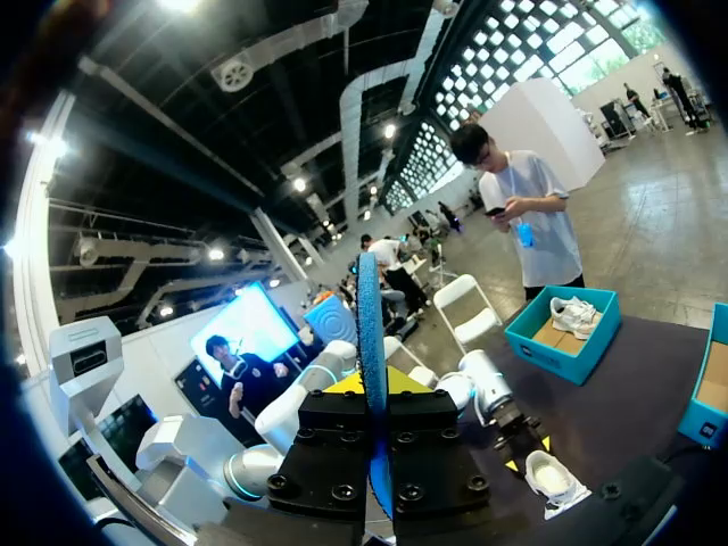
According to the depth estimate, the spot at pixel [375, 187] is 7326 millimeters from the camera.
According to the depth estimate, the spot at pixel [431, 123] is 6286 millimeters from the camera.
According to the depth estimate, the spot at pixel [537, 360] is 688 millimeters from the camera.
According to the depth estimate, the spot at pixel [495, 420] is 484 millimeters from the camera.
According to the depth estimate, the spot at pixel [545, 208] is 866 millimeters from the camera.
